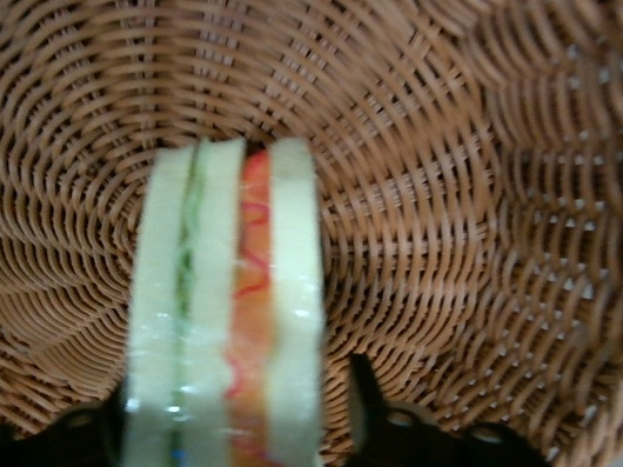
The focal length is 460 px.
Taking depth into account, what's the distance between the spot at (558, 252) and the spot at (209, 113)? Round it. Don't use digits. eleven centimetres
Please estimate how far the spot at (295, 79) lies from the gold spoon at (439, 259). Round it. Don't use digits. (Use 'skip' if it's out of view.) skip
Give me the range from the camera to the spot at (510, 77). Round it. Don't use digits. twelve centimetres
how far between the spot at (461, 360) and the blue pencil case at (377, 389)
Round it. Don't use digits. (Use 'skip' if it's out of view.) skip
